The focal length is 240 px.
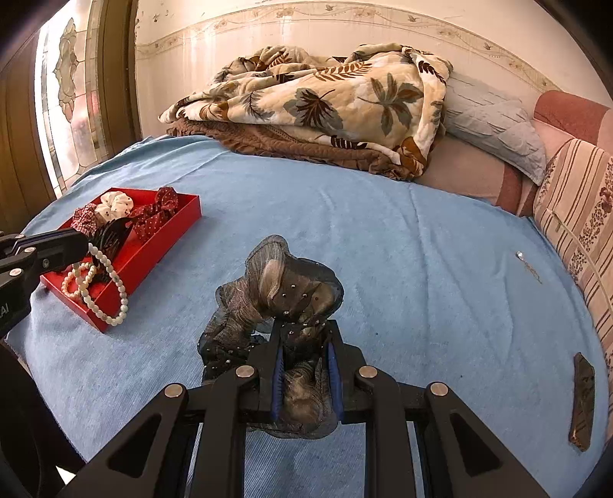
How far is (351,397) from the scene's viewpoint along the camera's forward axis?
2.76 inches

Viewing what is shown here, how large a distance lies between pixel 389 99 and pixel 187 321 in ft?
1.869

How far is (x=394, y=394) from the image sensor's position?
0.214 ft

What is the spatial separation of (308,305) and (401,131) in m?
0.539

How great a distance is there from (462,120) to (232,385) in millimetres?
651

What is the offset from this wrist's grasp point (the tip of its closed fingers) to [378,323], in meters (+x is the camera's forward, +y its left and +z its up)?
(0.092, -0.075, -0.022)

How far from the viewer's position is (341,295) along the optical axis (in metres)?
0.127

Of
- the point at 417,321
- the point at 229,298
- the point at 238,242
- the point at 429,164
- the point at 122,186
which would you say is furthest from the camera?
the point at 429,164

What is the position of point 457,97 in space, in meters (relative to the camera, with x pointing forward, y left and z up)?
(0.380, -0.388, 0.421)

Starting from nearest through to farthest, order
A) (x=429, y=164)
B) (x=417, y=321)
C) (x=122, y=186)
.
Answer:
(x=417, y=321)
(x=122, y=186)
(x=429, y=164)

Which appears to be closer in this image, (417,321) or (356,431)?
(356,431)

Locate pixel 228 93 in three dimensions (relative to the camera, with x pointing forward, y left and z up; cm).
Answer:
(54.9, 22.4, 52.1)

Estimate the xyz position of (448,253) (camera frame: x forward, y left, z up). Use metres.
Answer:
(0.311, -0.222, 0.017)

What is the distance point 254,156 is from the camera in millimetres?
560

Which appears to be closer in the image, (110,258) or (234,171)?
(110,258)

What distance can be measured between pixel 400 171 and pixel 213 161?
0.468 meters

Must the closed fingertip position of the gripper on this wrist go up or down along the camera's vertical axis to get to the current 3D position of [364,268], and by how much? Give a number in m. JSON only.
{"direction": "up", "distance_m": 0.032}

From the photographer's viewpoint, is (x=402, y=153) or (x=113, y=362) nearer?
(x=113, y=362)

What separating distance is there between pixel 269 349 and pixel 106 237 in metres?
0.286

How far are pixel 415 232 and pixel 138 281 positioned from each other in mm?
400

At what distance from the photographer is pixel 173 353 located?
17.7 cm

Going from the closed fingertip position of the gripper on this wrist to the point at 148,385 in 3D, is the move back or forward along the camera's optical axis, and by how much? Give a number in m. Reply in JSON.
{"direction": "forward", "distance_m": 0.020}

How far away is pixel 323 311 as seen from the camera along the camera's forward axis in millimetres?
122

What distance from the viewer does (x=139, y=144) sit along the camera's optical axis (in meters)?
0.642

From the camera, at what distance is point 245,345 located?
4.55 inches

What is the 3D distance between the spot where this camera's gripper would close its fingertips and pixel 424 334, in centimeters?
15.2

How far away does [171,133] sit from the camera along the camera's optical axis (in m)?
0.685
